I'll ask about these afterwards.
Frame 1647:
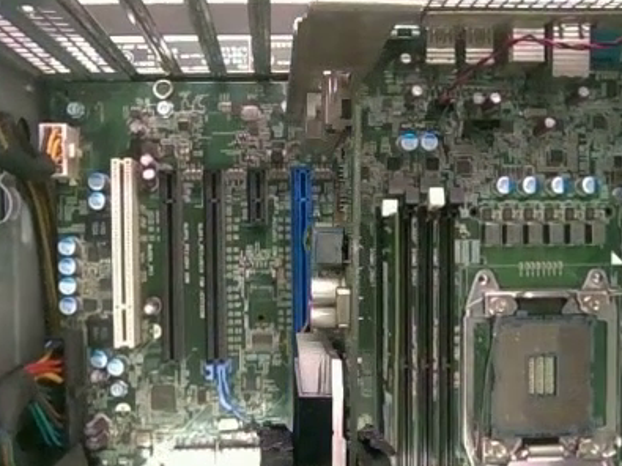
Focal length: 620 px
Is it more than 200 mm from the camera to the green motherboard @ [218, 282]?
Yes
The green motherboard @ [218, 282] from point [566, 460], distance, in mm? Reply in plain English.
From the green motherboard @ [218, 282] to point [566, 460] it is 185 mm.
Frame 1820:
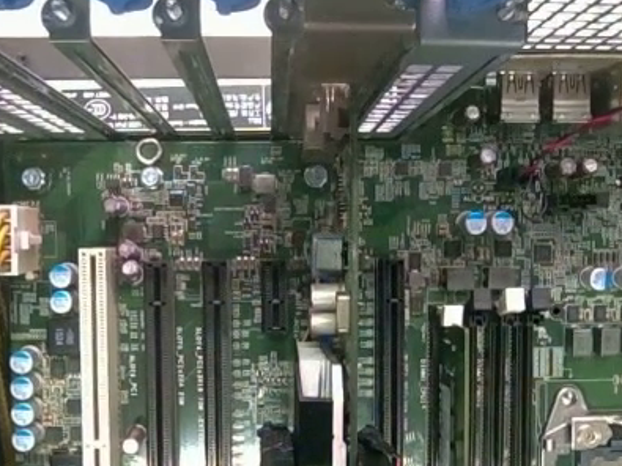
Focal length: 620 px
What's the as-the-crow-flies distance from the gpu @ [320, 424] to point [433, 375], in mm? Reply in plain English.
Straight-line distance, the gpu @ [320, 424] to point [433, 375]: 94 mm.
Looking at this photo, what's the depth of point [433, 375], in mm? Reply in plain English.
The camera is separated from point [433, 375] by 224 mm.
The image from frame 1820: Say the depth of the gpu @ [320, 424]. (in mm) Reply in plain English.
The distance from the camera to the gpu @ [320, 424] comes out to 140 mm.
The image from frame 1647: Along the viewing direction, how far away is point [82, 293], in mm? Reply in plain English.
Point [82, 293] has a depth from the camera of 285 mm.
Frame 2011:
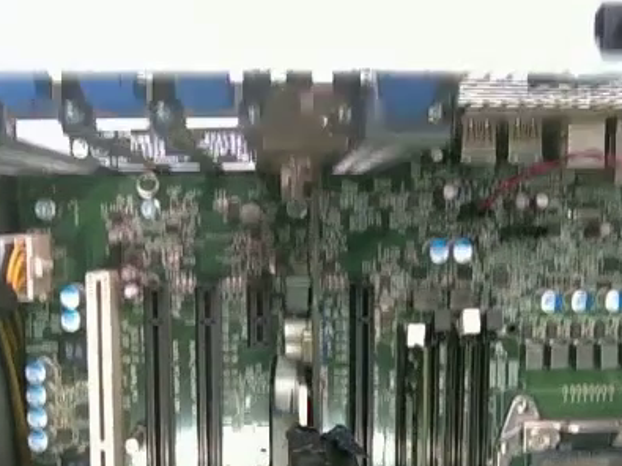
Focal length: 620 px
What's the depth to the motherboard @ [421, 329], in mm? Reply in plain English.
The depth of the motherboard @ [421, 329] is 234 mm.
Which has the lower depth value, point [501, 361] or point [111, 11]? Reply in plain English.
Of the two, point [501, 361] and point [111, 11], the one nearest the camera is point [111, 11].
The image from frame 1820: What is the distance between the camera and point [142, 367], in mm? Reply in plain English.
Looking through the camera, point [142, 367] is about 217 mm away.
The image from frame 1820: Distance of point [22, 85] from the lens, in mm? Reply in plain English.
The z-distance from the camera to point [22, 85] is 146 mm.
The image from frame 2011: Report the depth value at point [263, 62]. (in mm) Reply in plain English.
Measured from the camera, point [263, 62] is 99 mm away.
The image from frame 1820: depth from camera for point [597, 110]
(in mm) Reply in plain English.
Point [597, 110] has a depth from the camera of 212 mm.
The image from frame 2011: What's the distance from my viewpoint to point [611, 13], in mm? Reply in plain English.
Looking through the camera, point [611, 13] is about 102 mm away.
